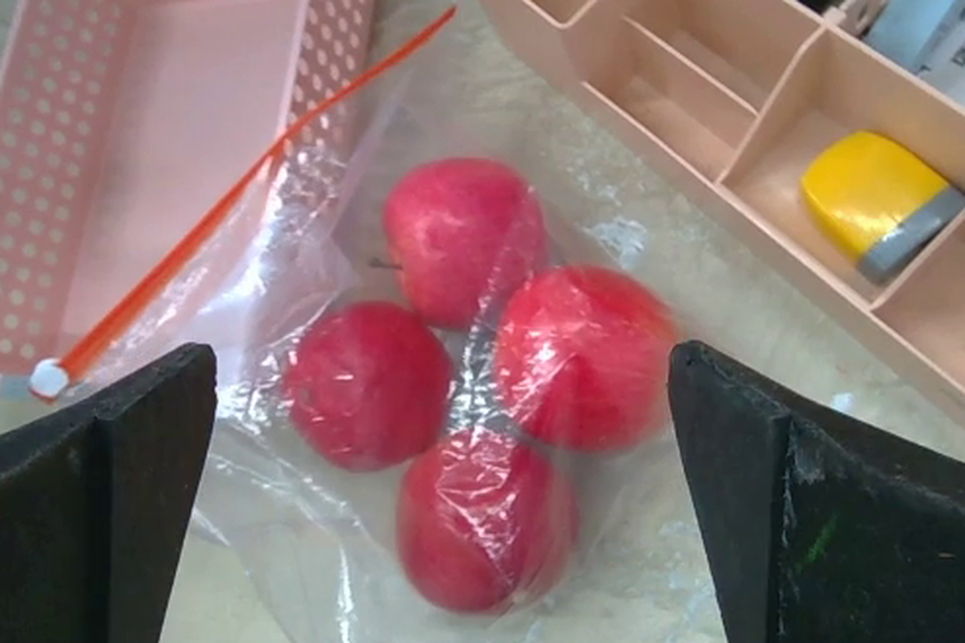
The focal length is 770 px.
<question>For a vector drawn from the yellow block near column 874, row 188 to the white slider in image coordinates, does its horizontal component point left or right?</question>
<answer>left</answer>
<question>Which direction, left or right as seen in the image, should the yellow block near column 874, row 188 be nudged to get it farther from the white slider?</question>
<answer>right</answer>
